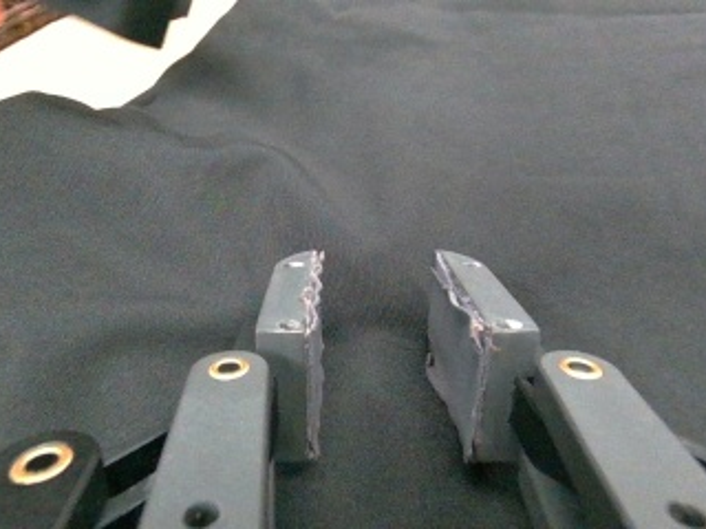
**The flat cloth seen at (552, 142) and point (396, 316): distance, in centimetres? Don't use digits.**
Ten centimetres.

**Give an estimate of the distance between point (504, 89) and point (413, 137). (in centimetres) Don't use digits.**
Five centimetres.

**So how far is point (426, 230) from point (7, 51), in centimetres? Don't use digits.**
Twenty-eight centimetres.

**Of the two, point (413, 137) and point (426, 230), which is closest to the camera?**
Point (426, 230).

**Find the distance between the flat cloth seen at (552, 142) and the camera. (in centimetres) Don't use digits.**
Eighteen centimetres.

**Please tell me the depth of point (532, 104) as seen from the camera. (in centimetres) Don't use digits.**
Twenty centimetres.

**36 centimetres — is point (504, 89) closer than that to the camera? True or false?**
True.

**nearer the camera? point (396, 316) or point (7, 51)**
Point (396, 316).

